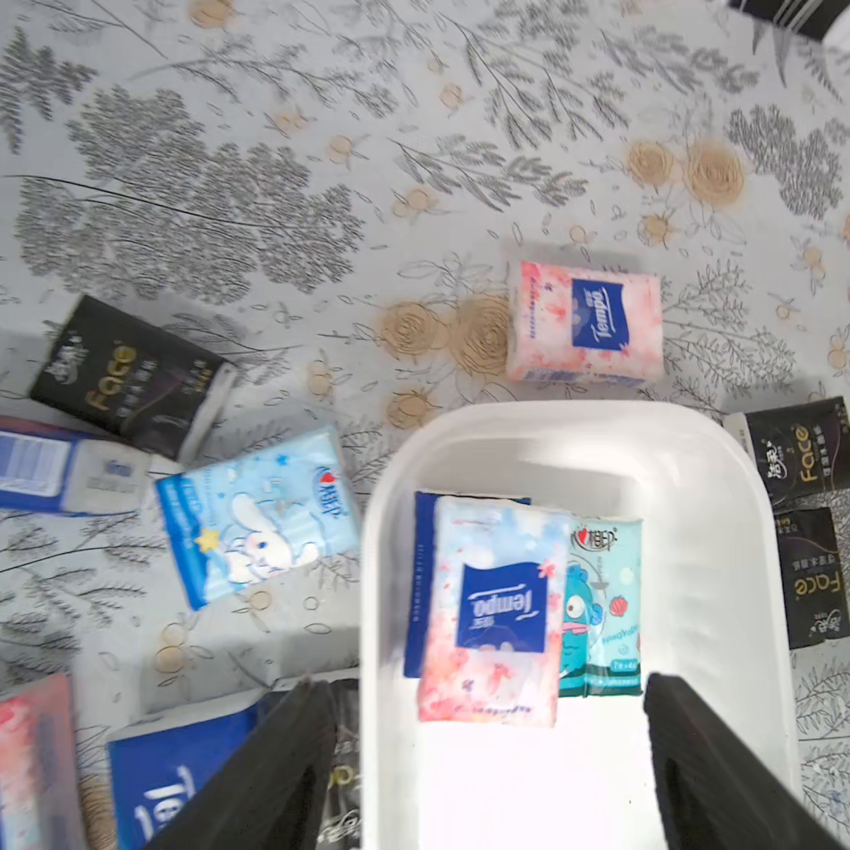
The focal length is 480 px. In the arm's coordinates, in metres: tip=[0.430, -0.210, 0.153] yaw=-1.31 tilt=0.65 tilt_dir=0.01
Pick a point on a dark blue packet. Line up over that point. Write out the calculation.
Dark blue packet: at (421, 582)
Going straight down, the gripper lands at: (439, 615)
Offset right in the picture ~ -0.006 m
Offset up in the picture ~ 0.009 m
Picture right, in the arm's axes = (cos(yaw), sin(yaw)) = (cos(-1.31), sin(-1.31)) = (0.258, -0.966)
Picture up, in the arm's axes = (-sin(yaw), cos(yaw)) = (0.966, 0.258)
Move = offset right * picture right + offset up * picture up = -0.006 * (0.258, -0.966) + 0.009 * (0.966, 0.258) = (0.007, 0.008) m
Target = tip + move = (0.430, -0.210) + (0.007, 0.008) = (0.437, -0.202) m
Distance to move = sqrt(0.007**2 + 0.008**2) = 0.011 m
Lined up before moving (within 0.02 m)? 0.011 < 0.02, so yes
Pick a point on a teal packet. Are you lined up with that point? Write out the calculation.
Teal packet: at (602, 603)
Going straight down, the gripper lands at: (439, 615)
Offset right in the picture ~ 0.075 m
Offset up in the picture ~ -0.003 m
Picture right, in the arm's axes = (cos(yaw), sin(yaw)) = (cos(-1.31), sin(-1.31)) = (0.258, -0.966)
Picture up, in the arm's axes = (-sin(yaw), cos(yaw)) = (0.966, 0.258)
Move = offset right * picture right + offset up * picture up = 0.075 * (0.258, -0.966) + (-0.003) * (0.966, 0.258) = (0.016, -0.073) m
Target = tip + move = (0.430, -0.210) + (0.016, -0.073) = (0.446, -0.283) m
Distance to move = sqrt(0.016**2 + (-0.073)**2) = 0.075 m
Lined up (within 0.02 m)? 0.075 >= 0.02, so no
